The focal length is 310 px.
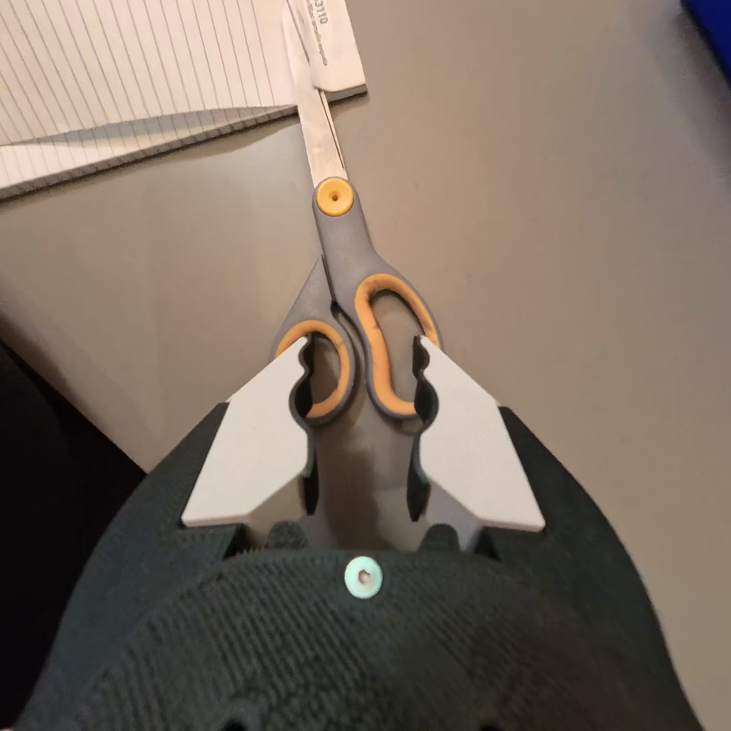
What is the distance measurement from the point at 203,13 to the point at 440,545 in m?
0.241

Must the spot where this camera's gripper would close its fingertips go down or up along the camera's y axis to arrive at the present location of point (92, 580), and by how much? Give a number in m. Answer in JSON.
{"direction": "down", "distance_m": 0.051}

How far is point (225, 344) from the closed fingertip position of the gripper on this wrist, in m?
0.071

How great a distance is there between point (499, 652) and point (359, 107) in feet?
0.662

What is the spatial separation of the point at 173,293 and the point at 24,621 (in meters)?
0.150

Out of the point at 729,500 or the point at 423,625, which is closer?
the point at 423,625

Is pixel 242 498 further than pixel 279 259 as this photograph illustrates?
No

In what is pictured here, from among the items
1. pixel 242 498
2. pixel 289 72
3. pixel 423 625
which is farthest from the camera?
pixel 289 72

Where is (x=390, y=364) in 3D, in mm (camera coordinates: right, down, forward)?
(12, 0, 155)

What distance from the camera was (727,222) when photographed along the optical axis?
15.3 cm

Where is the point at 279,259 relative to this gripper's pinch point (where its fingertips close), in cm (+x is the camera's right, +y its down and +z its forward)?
(-4.3, -3.9, 0.1)

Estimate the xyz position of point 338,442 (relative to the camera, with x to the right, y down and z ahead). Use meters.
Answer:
(-0.014, 0.039, 0.155)

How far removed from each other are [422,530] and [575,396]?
0.103m

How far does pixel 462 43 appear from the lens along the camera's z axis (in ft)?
0.498

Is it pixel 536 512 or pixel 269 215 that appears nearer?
pixel 536 512

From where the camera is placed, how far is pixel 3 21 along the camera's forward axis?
15.0cm

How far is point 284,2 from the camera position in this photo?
5.88 inches

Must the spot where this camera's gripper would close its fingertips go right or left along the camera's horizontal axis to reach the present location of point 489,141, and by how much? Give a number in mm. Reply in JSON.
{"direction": "right", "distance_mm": 62}

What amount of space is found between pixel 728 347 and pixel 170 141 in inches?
11.60

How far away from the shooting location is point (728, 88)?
152 mm

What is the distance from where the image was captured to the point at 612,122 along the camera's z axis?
15.3 centimetres

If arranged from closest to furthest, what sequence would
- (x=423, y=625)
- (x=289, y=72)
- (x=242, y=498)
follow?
(x=423, y=625), (x=242, y=498), (x=289, y=72)

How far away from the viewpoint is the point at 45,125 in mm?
150

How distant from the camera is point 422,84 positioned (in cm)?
15.2

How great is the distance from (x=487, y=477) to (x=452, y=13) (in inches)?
8.50

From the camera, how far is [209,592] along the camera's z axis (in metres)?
0.048

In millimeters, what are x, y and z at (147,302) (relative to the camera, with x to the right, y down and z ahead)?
(-110, -32, 154)
